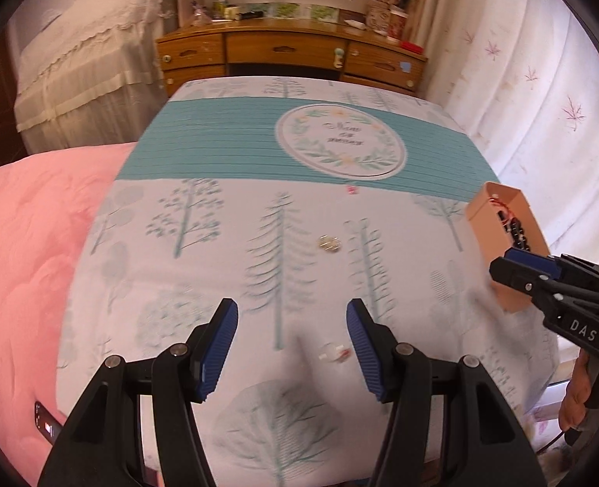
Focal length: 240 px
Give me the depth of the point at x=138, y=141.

299 mm from the camera.

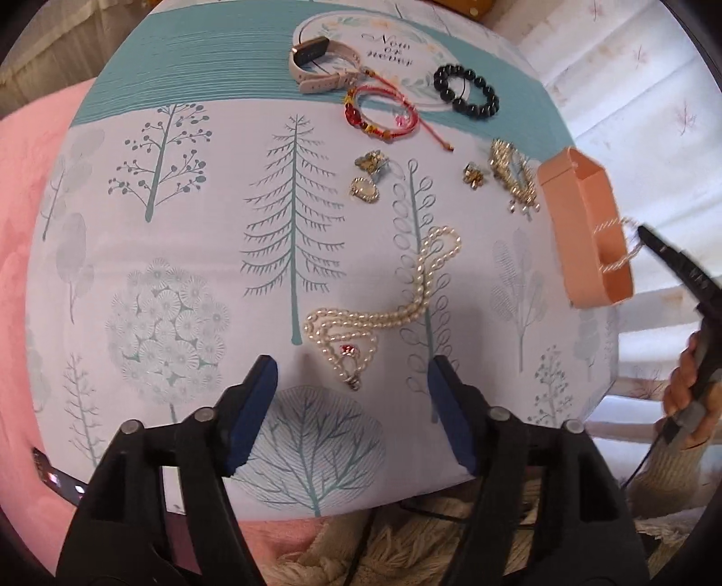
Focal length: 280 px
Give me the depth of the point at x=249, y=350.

149 mm from the camera.

